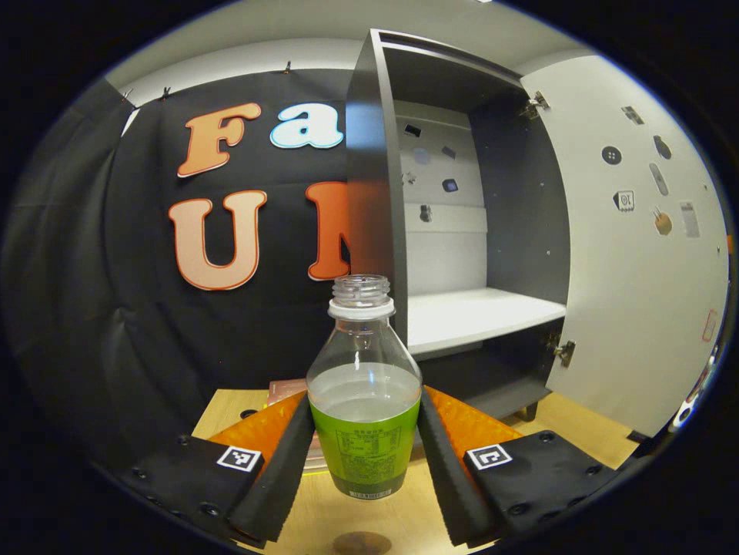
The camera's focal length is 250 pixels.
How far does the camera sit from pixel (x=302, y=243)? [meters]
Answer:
Depth: 0.638 meters.
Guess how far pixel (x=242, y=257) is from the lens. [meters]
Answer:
Close to 0.606 meters.
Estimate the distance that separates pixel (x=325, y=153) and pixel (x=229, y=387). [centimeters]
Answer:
Around 89.2 centimeters.
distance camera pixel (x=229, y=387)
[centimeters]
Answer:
64.8 centimeters, roughly.
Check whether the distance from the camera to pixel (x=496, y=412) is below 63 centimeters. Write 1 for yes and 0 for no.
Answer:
1
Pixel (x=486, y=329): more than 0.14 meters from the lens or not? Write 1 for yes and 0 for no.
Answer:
1
